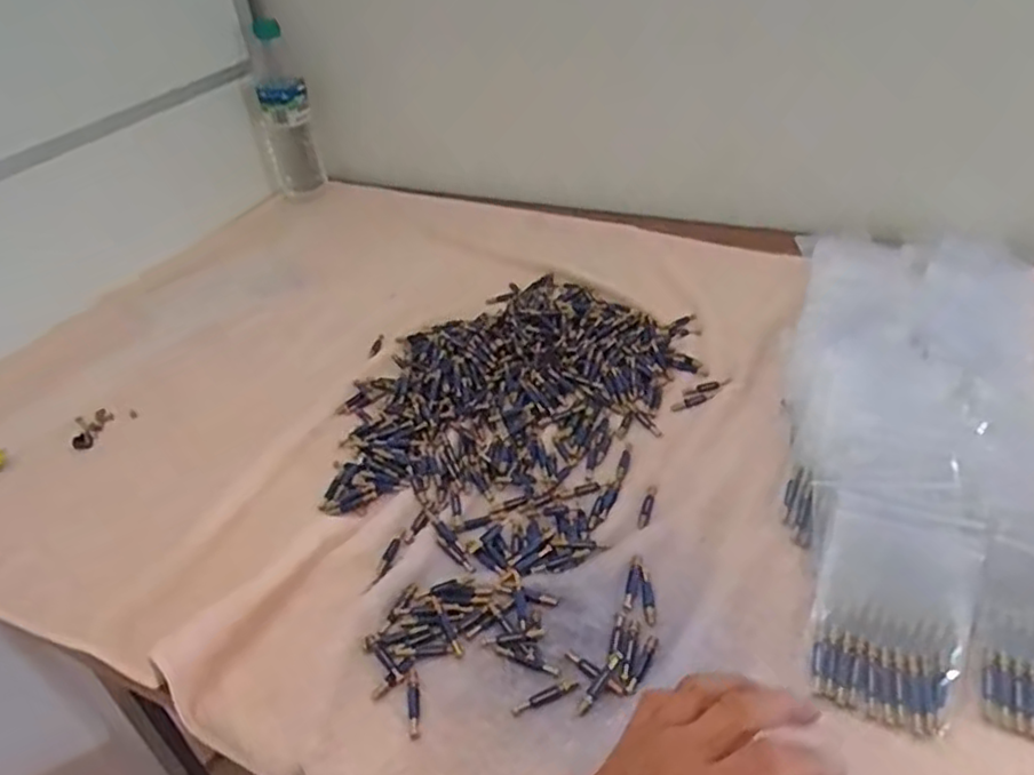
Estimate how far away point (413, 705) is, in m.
0.416
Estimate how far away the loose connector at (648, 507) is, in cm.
51.9
